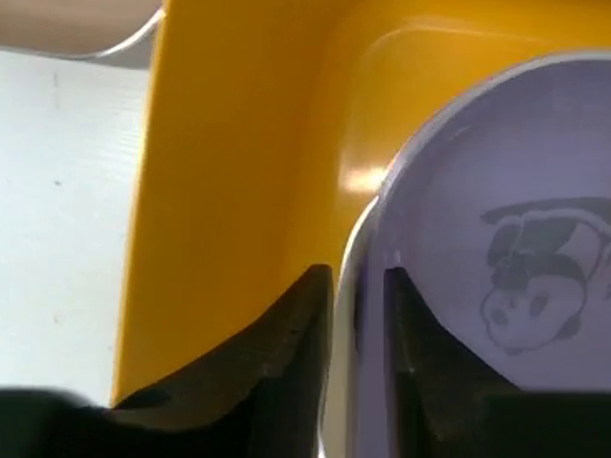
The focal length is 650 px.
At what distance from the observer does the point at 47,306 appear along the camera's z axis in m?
0.326

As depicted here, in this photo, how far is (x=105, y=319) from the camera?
31.8cm

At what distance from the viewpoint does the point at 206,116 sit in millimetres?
197

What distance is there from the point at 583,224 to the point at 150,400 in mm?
128

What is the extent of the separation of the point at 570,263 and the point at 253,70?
0.117m

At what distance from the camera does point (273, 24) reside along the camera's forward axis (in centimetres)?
21.5

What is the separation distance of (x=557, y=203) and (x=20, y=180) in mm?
256

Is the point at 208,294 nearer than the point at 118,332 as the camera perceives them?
No

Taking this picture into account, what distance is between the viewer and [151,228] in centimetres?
18.3

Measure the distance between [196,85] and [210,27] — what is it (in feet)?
0.055

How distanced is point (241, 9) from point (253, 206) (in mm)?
72

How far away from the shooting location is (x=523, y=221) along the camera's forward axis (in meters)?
0.165

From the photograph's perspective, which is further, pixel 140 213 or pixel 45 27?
pixel 45 27

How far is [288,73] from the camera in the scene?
0.792ft

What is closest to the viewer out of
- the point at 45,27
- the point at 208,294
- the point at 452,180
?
the point at 452,180

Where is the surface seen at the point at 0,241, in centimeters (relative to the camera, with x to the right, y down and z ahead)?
(-14.5, 0.6, 33.0)

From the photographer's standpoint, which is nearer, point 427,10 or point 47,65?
point 427,10

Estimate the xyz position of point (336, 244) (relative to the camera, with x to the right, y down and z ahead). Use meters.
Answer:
(0.013, 0.007, 0.278)

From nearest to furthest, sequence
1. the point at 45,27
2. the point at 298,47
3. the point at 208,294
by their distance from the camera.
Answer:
1. the point at 208,294
2. the point at 298,47
3. the point at 45,27

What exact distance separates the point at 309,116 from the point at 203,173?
7.8 centimetres

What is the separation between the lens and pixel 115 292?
12.39 inches

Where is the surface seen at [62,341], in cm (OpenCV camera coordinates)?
(-11.4, 5.3, 32.6)

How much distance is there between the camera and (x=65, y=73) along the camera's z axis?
1.020ft
